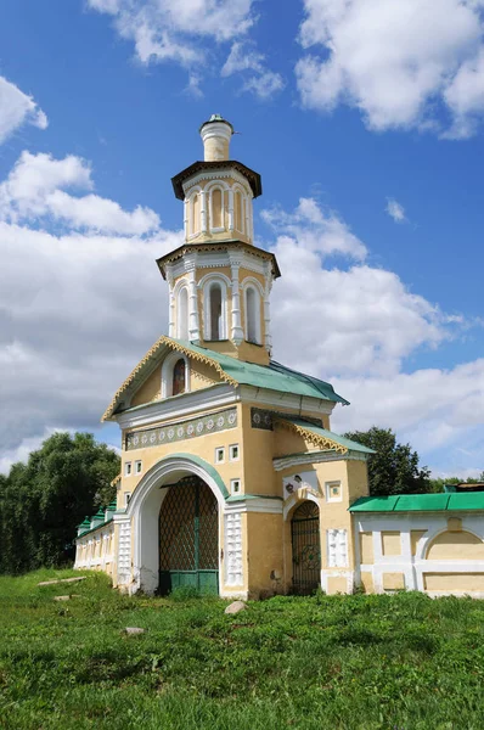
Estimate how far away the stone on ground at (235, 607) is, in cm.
1119.5
